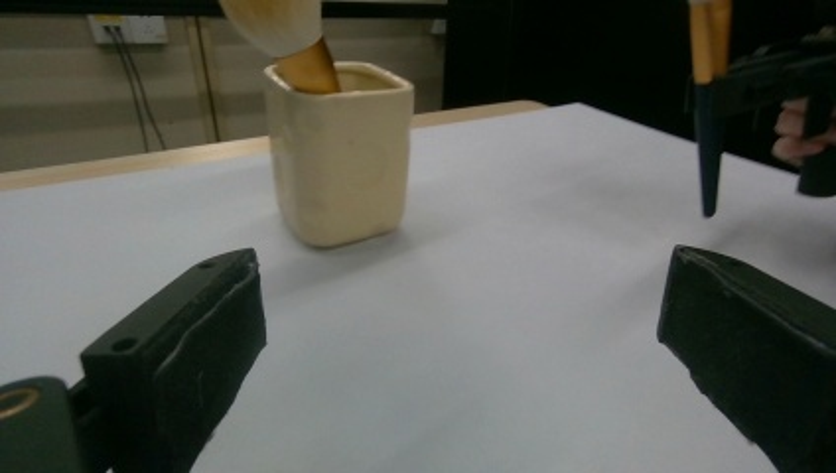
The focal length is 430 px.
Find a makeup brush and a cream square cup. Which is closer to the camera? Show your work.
Makeup brush: pixel (280, 24), depth ≈ 20.6 cm
Cream square cup: pixel (338, 133), depth ≈ 25.5 cm
Depths: 20.6 < 25.5
Closer to the camera: makeup brush
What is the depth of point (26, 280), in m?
0.253
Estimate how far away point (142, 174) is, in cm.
37.5
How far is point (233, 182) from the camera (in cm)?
37.8
